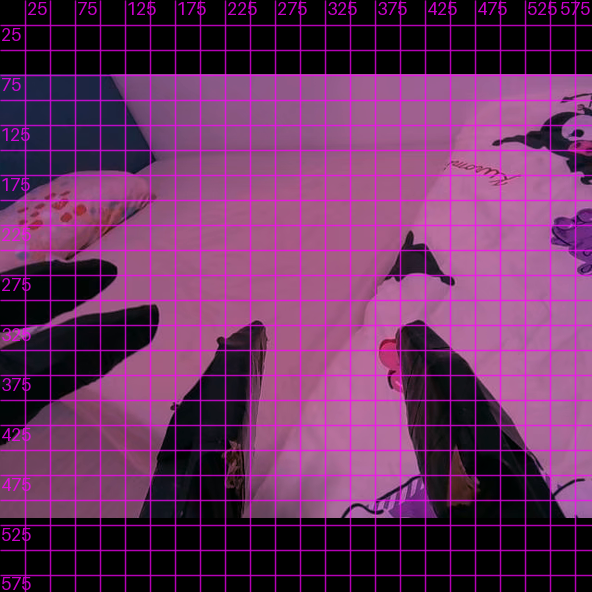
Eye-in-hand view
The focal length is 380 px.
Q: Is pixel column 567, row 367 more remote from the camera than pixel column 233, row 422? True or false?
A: true
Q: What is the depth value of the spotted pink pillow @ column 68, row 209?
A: 103.7cm
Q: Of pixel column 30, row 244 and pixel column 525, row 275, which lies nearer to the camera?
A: pixel column 525, row 275
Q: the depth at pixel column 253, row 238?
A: 83.6cm
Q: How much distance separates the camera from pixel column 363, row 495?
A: 33.1cm
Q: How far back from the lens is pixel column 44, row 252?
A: 99.1cm
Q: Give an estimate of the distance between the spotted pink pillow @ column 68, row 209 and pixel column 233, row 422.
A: 117.7cm
